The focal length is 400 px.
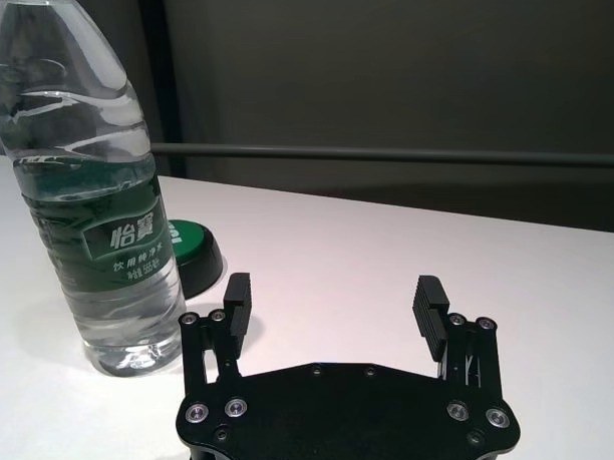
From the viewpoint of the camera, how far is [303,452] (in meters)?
0.09

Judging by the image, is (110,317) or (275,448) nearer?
(275,448)

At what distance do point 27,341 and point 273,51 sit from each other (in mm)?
521

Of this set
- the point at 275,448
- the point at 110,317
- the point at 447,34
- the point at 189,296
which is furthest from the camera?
the point at 447,34

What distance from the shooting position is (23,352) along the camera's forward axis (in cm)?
24.9

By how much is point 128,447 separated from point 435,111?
56.8 centimetres

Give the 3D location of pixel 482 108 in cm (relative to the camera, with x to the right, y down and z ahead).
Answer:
(25.5, -17.7, 57.5)

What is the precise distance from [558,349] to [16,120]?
1.051ft

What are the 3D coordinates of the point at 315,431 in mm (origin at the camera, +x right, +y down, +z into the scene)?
(2, 50, 96)

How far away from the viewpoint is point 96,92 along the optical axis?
0.17 metres

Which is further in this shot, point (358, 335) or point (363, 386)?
point (358, 335)

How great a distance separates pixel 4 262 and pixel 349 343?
30.3 centimetres

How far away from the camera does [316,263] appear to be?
339mm

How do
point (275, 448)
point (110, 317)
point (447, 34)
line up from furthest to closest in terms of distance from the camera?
point (447, 34) → point (110, 317) → point (275, 448)

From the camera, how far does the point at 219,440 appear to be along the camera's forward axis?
0.311 ft

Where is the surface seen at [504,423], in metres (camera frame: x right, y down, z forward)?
(0.052, 0.051, 0.102)

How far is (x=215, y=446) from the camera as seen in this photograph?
9.3 centimetres

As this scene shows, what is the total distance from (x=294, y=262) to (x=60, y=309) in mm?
180

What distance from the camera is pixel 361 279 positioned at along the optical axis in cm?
31.9

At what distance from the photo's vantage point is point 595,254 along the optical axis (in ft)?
1.16

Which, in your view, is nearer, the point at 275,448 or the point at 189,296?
the point at 275,448

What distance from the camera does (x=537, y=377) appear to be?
235mm
